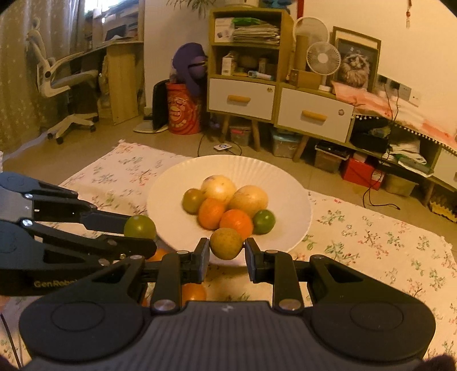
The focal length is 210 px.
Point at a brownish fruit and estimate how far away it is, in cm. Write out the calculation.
Position in the image: (226, 243)
Opposite edges: (224, 260), (227, 228)
Size in the image = √((227 - 224)² + (260 - 228)²) = 32 px
True size ≈ 2.3 cm
Distance from the camera = focal length · true size / size in the image = 210 · 2.3 / 32 = 15.1 cm
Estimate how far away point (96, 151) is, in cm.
118.0
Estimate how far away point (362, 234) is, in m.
0.271
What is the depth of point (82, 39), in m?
1.460
